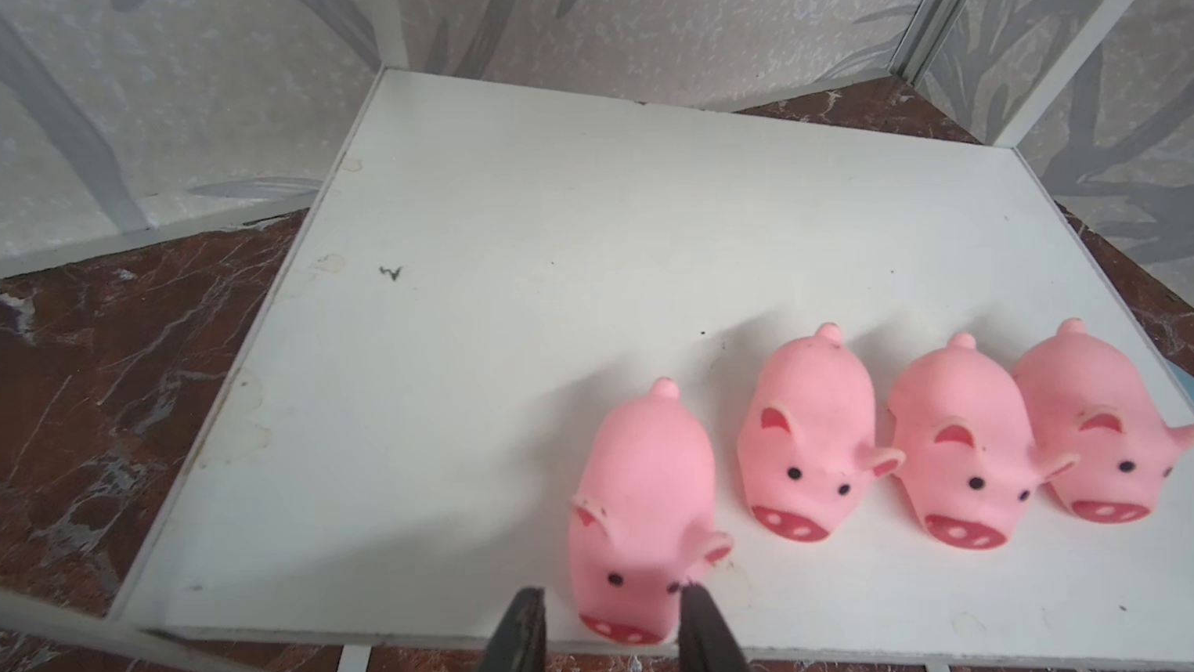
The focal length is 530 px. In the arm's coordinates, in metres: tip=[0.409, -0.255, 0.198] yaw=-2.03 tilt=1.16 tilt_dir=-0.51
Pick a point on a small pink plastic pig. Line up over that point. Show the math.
Small pink plastic pig: at (1093, 410)
Where the gripper would land: (605, 627)
Offset right in the picture ~ 0.125 m
Offset up in the picture ~ 0.046 m
Picture right, in the arm's axes = (cos(yaw), sin(yaw)) = (cos(-2.03), sin(-2.03)) = (-0.443, -0.896)
Picture up, in the arm's axes = (-sin(yaw), cos(yaw)) = (0.896, -0.443)
Move = offset right * picture right + offset up * picture up = 0.125 * (-0.443, -0.896) + 0.046 * (0.896, -0.443) = (-0.014, -0.132) m
New position = tip + move = (0.409, -0.255) + (-0.014, -0.132) = (0.395, -0.387) m
Distance to move = sqrt((-0.014)**2 + (-0.132)**2) = 0.133 m
Already lined up (within 0.02 m)? 0.133 >= 0.02, so no
